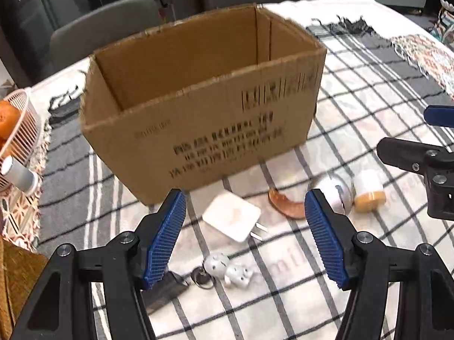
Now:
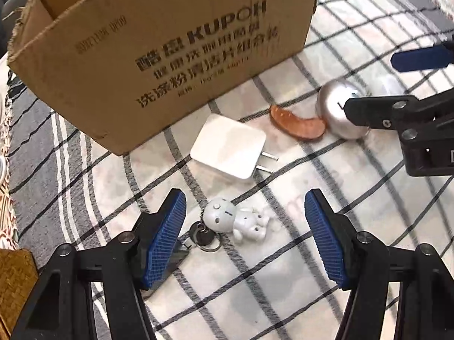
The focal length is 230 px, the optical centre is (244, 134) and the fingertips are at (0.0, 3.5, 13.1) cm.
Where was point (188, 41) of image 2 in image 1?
[212, 139]
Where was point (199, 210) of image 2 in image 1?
[201, 258]
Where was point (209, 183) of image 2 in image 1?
[213, 240]
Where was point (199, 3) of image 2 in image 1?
[222, 115]
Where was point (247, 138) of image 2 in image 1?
[247, 211]
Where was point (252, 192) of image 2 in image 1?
[244, 252]
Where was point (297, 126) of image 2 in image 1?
[288, 207]
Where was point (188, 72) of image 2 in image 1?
[209, 158]
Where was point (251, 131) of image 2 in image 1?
[250, 206]
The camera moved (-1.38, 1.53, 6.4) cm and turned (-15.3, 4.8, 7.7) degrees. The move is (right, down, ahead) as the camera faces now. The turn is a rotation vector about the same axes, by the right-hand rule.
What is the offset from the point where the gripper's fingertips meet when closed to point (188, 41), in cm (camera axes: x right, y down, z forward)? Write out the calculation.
Match in image 1: (212, 139)
Lens distortion: too large to triangulate
Depth by eye ≈ 14.3 cm
Right of the camera ≈ -3.8 cm
Down from the camera ≈ -6.3 cm
Offset = (right, down, depth) − fingertips = (-3.8, -6.3, 14.3) − (0.0, 3.5, 13.1) = (-3.8, -9.8, 1.2) cm
Between the fingers? no
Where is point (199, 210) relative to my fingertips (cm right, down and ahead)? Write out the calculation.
Match in image 1: (201, 258)
Lens distortion: too large to triangulate
Depth by eye ≈ 18.9 cm
Right of the camera ≈ -4.0 cm
Down from the camera ≈ 6.6 cm
Offset = (right, down, depth) − fingertips = (-4.0, 6.6, 18.9) − (0.0, 3.5, 13.1) = (-4.0, 3.1, 5.8) cm
Between the fingers? no
